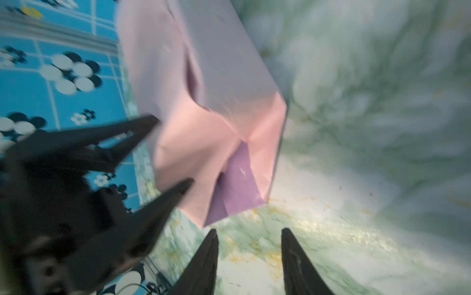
Q: Would the pale pink paper at [210, 150] remain out ahead of the end effector after it moves 6 cm forward?
A) No B) Yes
A: B) Yes
Q: Is the target, the pale pink paper at [210, 150], left or right of where the fingers are?
A) right B) left
A: B) left
